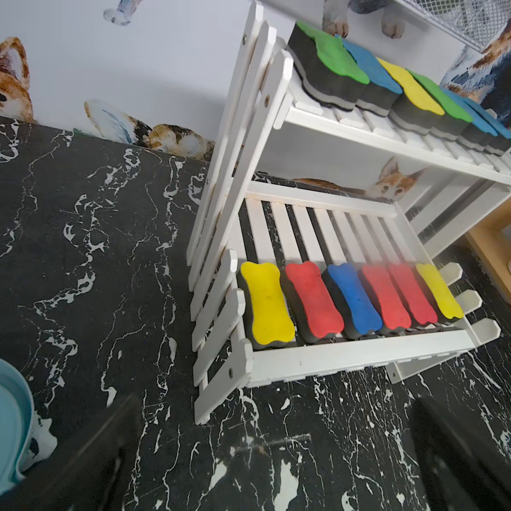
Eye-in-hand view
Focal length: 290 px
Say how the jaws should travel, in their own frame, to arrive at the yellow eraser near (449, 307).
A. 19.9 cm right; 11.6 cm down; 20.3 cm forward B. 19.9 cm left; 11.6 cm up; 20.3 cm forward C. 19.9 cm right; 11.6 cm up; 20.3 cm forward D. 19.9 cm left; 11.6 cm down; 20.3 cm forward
A
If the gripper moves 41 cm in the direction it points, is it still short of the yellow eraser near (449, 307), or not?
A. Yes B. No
B
